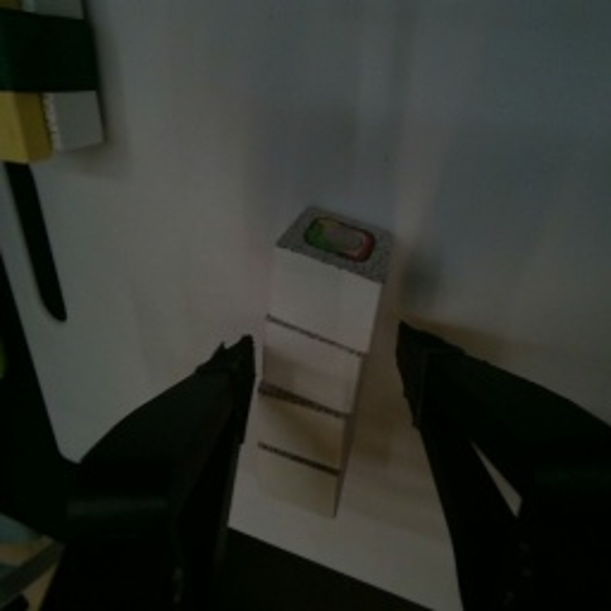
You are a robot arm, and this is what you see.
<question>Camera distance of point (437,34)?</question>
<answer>The distance from the camera to point (437,34) is 116 mm.</answer>
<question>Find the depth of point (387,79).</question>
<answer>Relative to the camera, point (387,79) sits at a depth of 125 mm.</answer>
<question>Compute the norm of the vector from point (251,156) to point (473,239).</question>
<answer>The real-world distance between point (251,156) and point (473,239) is approximately 89 mm.</answer>
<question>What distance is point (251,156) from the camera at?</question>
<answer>The z-distance from the camera to point (251,156) is 153 mm.</answer>
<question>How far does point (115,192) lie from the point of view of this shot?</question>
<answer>The range from the camera to point (115,192) is 188 mm.</answer>
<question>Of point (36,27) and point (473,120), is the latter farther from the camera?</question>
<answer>No</answer>
